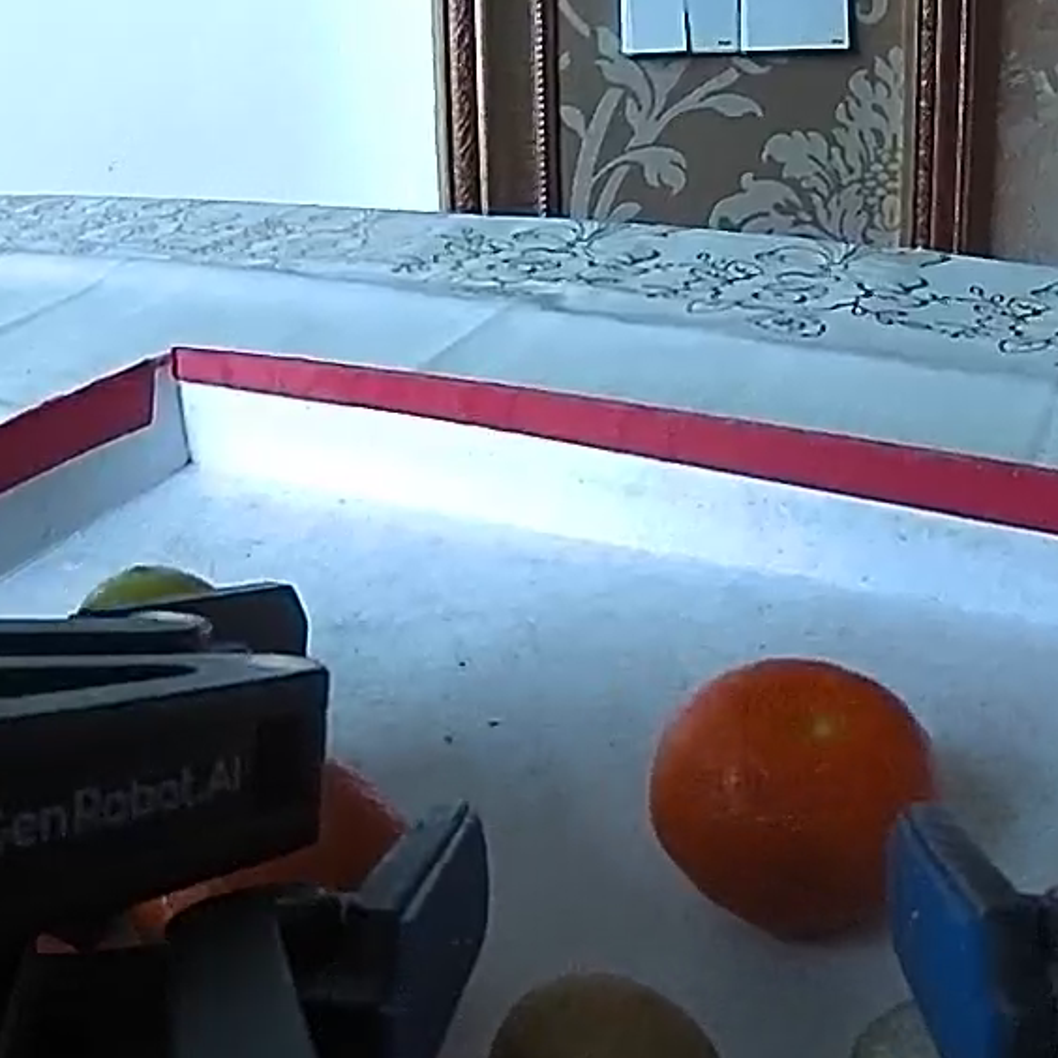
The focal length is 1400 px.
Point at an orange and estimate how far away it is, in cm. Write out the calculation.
Location: (785, 771)
Opposite edges: (731, 911), (842, 669)
Span in the image = √((842 - 731)² + (911 - 669)²) = 266 px
Physical span ≈ 4.1 cm
Depth = focal length · physical span / span in the image = 1400 · 4.1 / 266 = 21.6 cm
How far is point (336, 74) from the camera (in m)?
0.93
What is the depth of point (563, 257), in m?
0.60
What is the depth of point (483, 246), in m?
0.62
